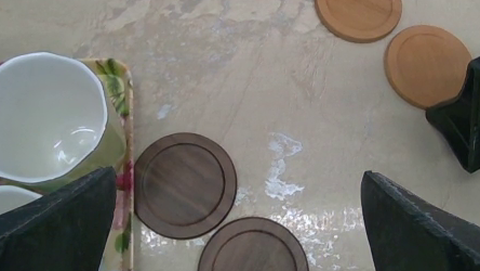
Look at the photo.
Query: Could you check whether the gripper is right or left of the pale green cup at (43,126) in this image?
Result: right
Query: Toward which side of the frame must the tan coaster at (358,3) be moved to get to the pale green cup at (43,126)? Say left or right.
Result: left
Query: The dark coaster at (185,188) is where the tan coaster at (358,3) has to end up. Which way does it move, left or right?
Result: left
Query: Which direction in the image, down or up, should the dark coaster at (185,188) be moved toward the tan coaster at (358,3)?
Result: up
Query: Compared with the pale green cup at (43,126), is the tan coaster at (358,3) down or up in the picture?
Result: up
